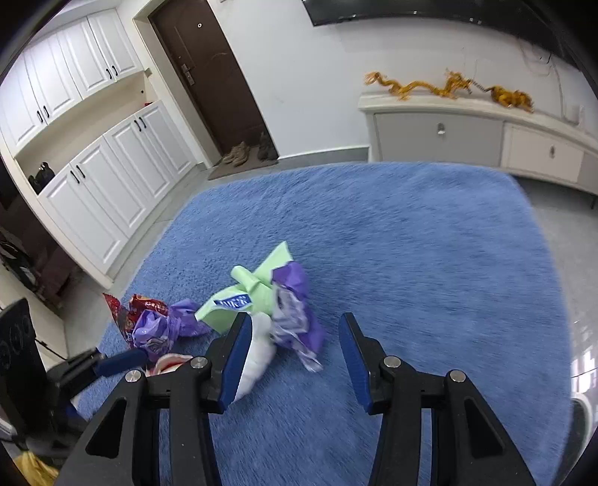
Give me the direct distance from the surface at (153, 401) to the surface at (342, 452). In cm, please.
12.0
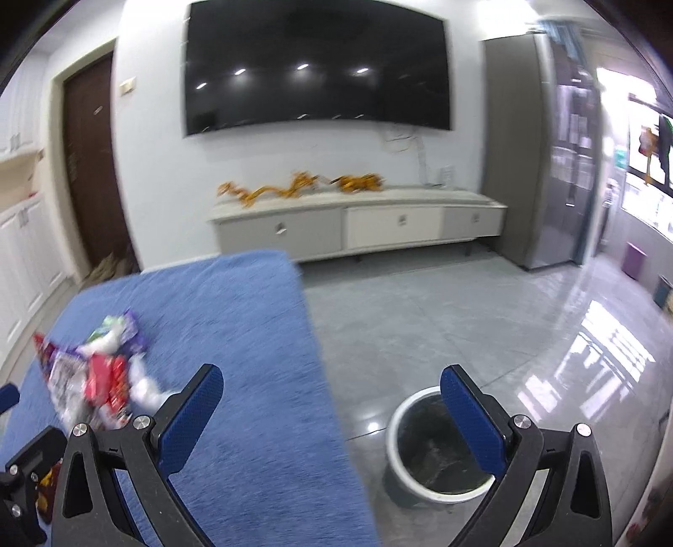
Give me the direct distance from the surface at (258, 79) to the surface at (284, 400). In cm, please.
138.0
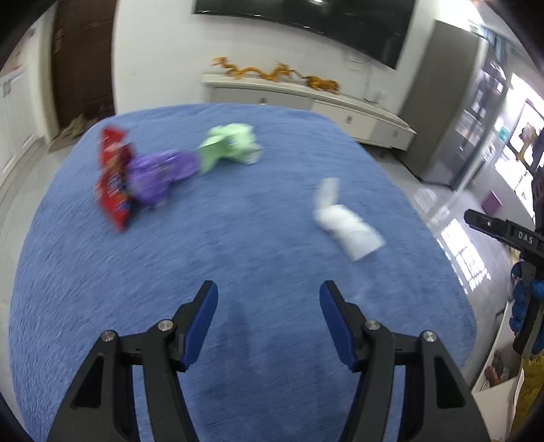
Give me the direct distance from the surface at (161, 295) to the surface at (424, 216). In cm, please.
162.4
